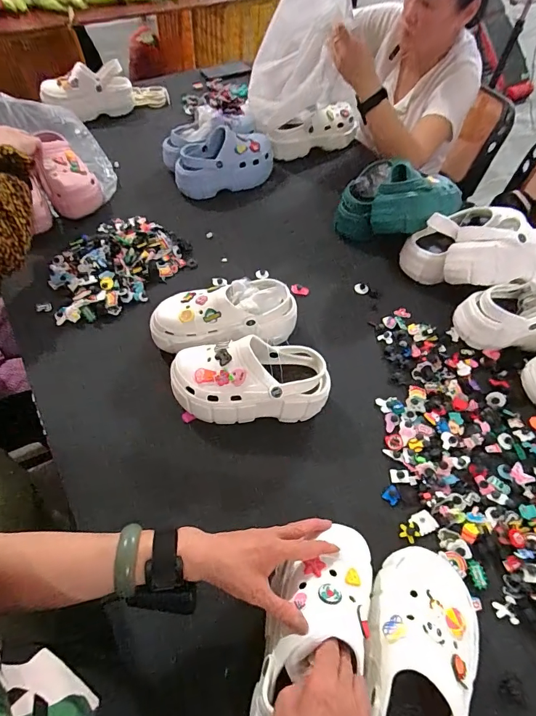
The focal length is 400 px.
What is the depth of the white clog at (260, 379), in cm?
61.8
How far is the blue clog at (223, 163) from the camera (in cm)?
97.9
